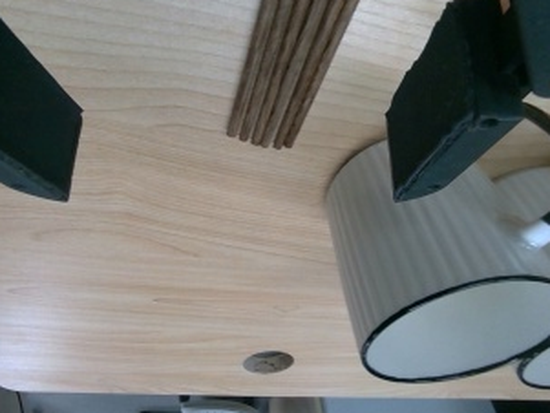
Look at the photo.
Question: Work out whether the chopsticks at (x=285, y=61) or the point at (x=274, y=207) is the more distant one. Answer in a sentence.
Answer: Of the chopsticks at (x=285, y=61) and the point at (x=274, y=207), the camera is farther from the point at (x=274, y=207).

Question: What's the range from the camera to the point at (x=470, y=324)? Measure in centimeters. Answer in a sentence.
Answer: Judging by eye, the point at (x=470, y=324) is 20.0 cm from the camera.

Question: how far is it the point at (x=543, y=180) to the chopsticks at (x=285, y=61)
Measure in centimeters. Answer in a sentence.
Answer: The point at (x=543, y=180) and the chopsticks at (x=285, y=61) are 15.7 cm apart.

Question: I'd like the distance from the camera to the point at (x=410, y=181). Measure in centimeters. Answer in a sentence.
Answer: Along the camera's viewing axis, the point at (x=410, y=181) is 8.6 cm out.

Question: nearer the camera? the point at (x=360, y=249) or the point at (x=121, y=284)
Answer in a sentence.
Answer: Checking the point at (x=360, y=249) against the point at (x=121, y=284), the one with less depth is the point at (x=360, y=249).

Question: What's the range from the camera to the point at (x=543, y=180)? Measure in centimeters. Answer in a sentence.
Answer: The estimated depth of the point at (x=543, y=180) from the camera is 21.7 cm.

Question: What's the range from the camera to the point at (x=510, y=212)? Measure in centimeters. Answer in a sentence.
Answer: The image puts the point at (x=510, y=212) at a depth of 16.2 cm.

